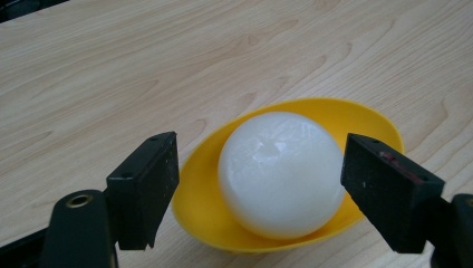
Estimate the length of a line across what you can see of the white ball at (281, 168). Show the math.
True span ≈ 6.2 cm
Opposite edges: (281, 112), (281, 236)
Span in pixels = 236 − 112 = 124 px
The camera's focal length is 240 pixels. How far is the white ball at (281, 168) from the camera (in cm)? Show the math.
Depth = focal length × true span / span in pixels = 240 × 6.2 / 124 = 12.0 cm
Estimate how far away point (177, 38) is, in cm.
25.4
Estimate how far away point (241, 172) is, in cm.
11.7
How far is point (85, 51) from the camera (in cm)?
24.7
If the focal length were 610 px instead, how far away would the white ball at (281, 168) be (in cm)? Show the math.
Depth = focal length × true span / span in pixels = 610 × 6.2 / 124 = 30.5 cm
